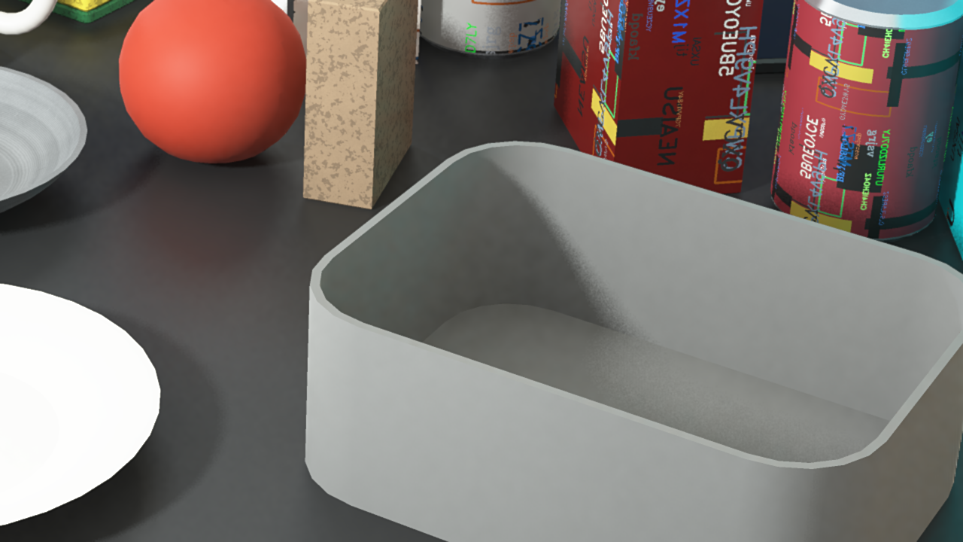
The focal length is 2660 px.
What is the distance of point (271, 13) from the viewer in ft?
3.840

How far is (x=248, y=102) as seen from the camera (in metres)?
1.154

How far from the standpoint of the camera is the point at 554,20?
131.3cm

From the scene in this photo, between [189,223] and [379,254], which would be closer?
[379,254]

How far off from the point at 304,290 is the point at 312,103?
0.298ft

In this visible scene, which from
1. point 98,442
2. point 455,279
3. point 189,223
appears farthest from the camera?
point 189,223

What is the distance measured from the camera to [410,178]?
3.919 feet

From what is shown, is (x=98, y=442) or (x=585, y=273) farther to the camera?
(x=585, y=273)

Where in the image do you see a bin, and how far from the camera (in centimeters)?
(636, 339), 107.9 centimeters

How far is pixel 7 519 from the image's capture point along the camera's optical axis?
0.922 metres

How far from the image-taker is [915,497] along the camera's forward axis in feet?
3.123

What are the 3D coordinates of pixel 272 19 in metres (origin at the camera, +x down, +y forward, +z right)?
(-0.110, 1.167, -0.091)

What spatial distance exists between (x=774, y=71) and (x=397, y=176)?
22.0 cm

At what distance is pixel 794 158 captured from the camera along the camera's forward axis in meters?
1.160

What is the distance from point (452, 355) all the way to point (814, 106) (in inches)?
11.16

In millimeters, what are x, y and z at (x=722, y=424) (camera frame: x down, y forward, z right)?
(59, 1029, 93)

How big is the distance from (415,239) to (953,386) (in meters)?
0.217

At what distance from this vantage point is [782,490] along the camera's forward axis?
0.879m
